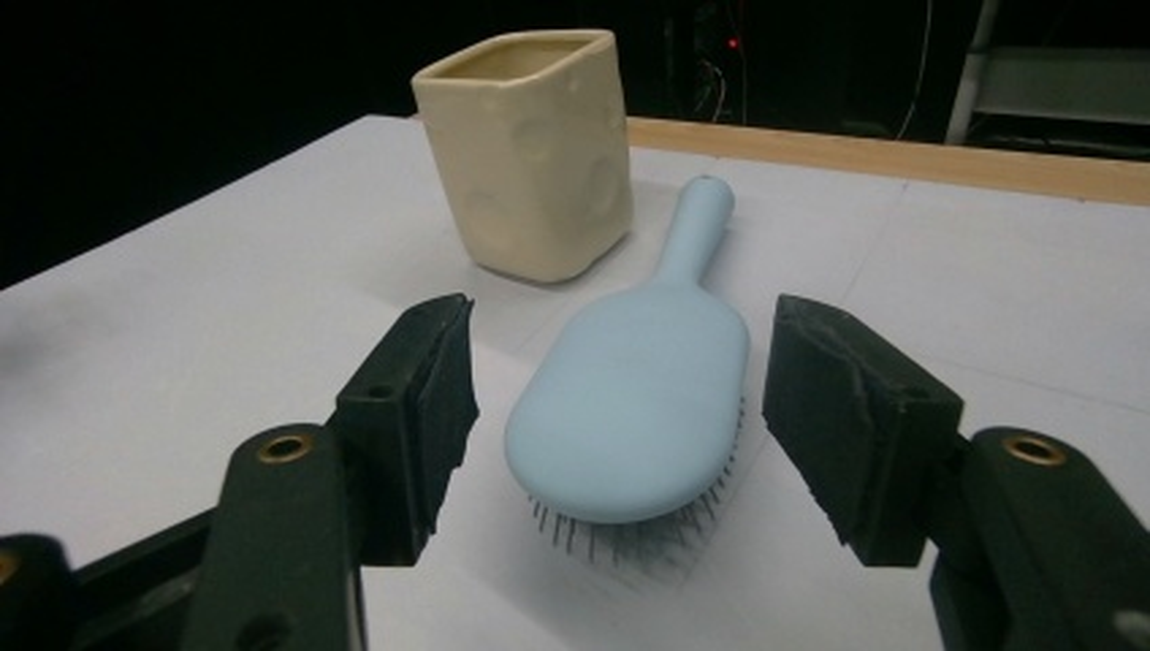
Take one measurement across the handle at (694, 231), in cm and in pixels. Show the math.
Real size ≈ 2.4 cm
Edge pixels: (673, 225), (719, 240)
Size in the image = √((719 − 673)² + (240 − 225)²) = 48 px
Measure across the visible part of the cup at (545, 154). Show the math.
Real size ≈ 9.3 cm
Edge pixels: (439, 171), (624, 143)
Size in the image = √((624 − 439)² + (171 − 143)²) = 187 px
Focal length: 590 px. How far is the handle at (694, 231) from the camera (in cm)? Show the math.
Distance = focal length × real size / size in the image = 590 × 2.4 / 48 = 29.5 cm
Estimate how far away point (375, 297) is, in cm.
33.2
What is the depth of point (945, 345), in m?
0.237
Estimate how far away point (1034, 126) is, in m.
1.333
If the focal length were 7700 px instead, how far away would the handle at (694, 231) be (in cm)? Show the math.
Distance = focal length × real size / size in the image = 7700 × 2.4 / 48 = 385.0 cm
